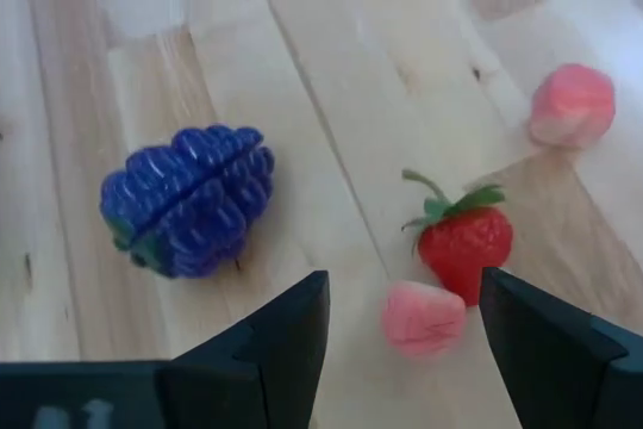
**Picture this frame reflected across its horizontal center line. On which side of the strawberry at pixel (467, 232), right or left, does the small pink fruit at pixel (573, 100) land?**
Right

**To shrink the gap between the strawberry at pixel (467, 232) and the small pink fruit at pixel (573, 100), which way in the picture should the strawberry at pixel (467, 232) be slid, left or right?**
Right

